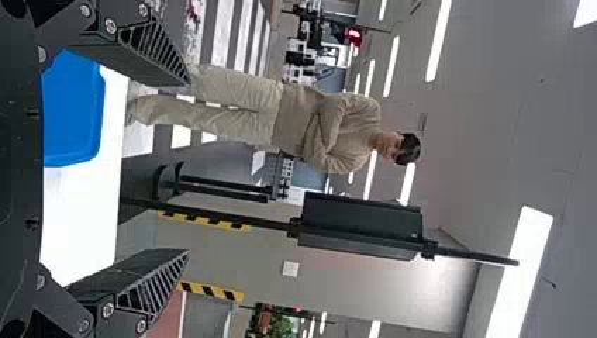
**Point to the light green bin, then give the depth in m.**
no light green bin visible

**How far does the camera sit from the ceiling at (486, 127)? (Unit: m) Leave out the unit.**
2.66

